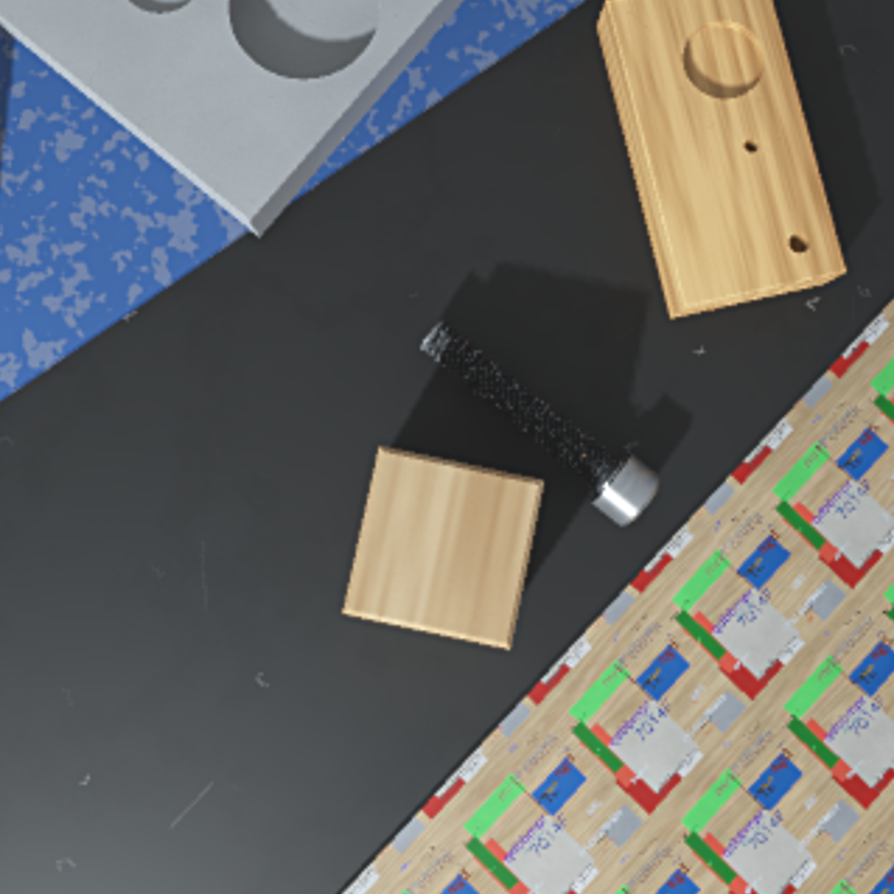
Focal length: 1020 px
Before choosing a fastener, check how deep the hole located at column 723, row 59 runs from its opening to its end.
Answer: 0.004 m
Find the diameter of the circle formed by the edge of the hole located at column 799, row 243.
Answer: 0.006 m
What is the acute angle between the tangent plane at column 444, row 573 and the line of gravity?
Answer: 90 deg
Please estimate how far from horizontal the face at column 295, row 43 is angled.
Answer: 0 deg
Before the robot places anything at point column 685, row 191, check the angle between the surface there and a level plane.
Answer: 0 deg
